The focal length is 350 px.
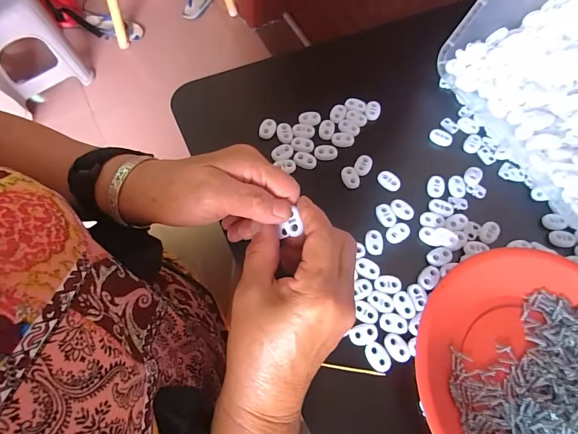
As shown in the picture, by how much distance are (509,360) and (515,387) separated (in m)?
0.019

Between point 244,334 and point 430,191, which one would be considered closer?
point 244,334

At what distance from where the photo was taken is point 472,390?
271 millimetres

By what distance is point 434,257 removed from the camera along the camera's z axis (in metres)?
0.313

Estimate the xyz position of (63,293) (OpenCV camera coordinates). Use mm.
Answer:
(-123, 41, 192)

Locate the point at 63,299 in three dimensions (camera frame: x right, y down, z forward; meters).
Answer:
(-0.121, 0.044, 0.190)

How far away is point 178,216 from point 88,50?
152.2 cm

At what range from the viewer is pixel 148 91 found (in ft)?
4.726

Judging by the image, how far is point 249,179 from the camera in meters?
0.238

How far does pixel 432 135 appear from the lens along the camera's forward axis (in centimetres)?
36.7

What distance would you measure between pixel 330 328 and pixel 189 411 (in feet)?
0.330

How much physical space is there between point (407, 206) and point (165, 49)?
4.808 feet

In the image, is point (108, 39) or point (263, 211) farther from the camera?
point (108, 39)

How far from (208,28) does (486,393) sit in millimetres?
1623

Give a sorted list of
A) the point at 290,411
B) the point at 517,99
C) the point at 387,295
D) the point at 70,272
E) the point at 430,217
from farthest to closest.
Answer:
the point at 517,99
the point at 430,217
the point at 387,295
the point at 290,411
the point at 70,272

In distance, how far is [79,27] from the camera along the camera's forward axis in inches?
55.47

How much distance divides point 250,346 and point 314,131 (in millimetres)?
228

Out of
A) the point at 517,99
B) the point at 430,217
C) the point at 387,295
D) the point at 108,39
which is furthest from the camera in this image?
the point at 108,39

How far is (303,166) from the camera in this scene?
34.4cm

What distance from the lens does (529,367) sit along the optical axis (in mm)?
279

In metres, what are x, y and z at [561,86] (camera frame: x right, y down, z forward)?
(0.275, -0.132, 0.356)

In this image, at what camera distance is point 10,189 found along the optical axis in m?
0.203

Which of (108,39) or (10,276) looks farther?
(108,39)
